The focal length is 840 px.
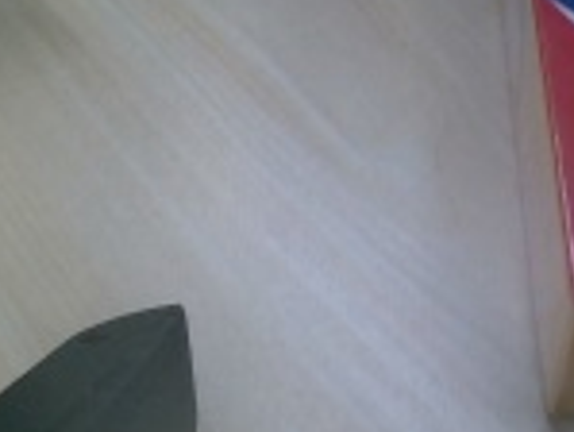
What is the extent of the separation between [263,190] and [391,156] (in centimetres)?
3.1

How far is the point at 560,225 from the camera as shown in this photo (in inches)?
5.09

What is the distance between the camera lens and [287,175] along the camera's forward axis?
207mm

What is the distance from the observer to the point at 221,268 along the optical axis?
19.6 centimetres

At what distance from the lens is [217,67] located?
0.750 ft

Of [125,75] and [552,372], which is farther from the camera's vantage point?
[125,75]

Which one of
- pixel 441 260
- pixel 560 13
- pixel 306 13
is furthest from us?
pixel 306 13

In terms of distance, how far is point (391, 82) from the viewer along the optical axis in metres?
0.216

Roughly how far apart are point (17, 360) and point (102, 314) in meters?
0.019

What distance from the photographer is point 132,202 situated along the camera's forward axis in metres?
0.210

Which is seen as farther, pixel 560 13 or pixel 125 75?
pixel 125 75

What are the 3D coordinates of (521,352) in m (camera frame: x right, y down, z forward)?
(0.049, 0.029, 0.171)

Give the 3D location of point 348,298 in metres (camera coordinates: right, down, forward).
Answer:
(0.014, 0.018, 0.186)

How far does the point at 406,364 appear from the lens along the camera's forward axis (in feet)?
0.574

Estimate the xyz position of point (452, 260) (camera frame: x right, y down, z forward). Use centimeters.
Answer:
(3.7, 1.0, 18.6)

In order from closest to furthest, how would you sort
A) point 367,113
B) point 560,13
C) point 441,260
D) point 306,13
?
point 560,13 → point 441,260 → point 367,113 → point 306,13

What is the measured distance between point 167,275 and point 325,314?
3.7 centimetres

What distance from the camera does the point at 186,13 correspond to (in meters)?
0.241

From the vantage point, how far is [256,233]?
0.654ft

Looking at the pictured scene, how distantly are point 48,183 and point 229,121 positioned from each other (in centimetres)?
4.4

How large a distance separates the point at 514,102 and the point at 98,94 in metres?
0.105

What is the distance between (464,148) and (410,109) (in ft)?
0.059

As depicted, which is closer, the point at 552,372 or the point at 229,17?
the point at 552,372
